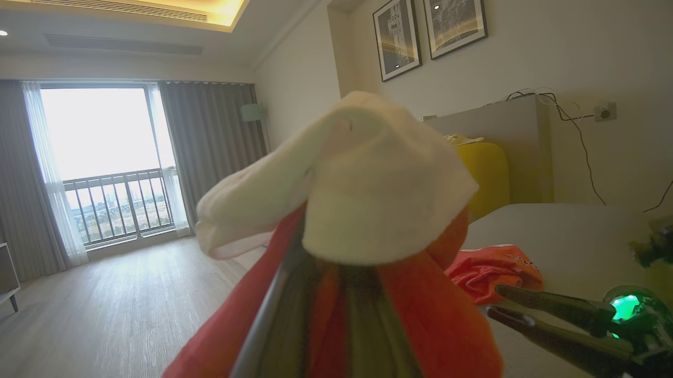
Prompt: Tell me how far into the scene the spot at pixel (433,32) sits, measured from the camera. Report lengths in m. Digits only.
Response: 1.914

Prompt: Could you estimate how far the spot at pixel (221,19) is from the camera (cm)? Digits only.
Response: 256.3

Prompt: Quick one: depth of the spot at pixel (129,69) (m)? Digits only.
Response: 2.746

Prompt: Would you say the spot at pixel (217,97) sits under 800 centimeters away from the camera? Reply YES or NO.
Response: YES

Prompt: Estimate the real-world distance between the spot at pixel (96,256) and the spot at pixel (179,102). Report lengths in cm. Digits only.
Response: 193.6

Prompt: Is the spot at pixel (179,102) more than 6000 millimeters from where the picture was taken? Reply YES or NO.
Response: NO

